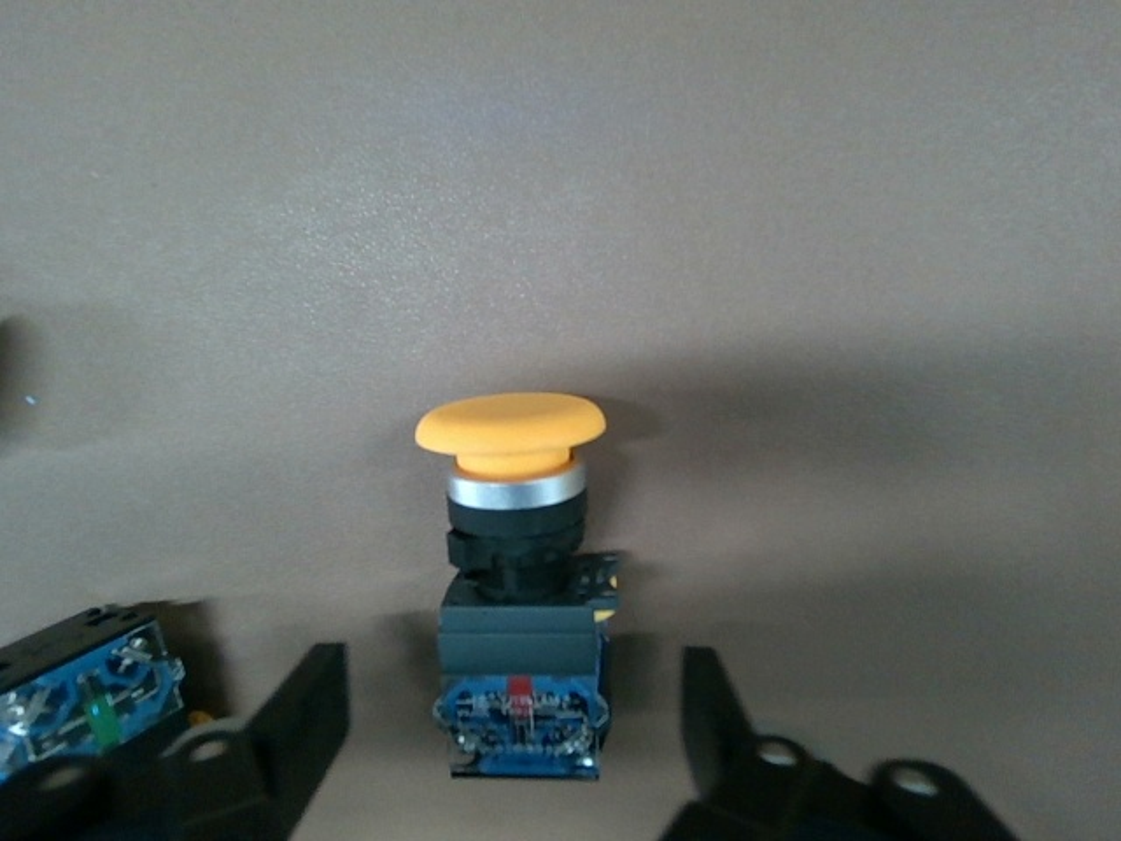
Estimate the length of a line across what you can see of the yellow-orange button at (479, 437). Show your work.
Real size: about 3.6 cm
Edge pixels: (415, 437), (596, 437)
Size in the image = 596 - 415 = 181 px
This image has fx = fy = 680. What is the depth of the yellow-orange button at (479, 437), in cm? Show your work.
Depth = focal length * real size / size in the image = 680 * 3.6 / 181 = 13.5 cm
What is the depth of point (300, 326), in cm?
16.3
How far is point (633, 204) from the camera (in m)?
0.152
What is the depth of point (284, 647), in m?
0.175
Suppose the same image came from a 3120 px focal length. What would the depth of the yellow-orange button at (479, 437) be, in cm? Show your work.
Depth = focal length * real size / size in the image = 3120 * 3.6 / 181 = 62.1 cm
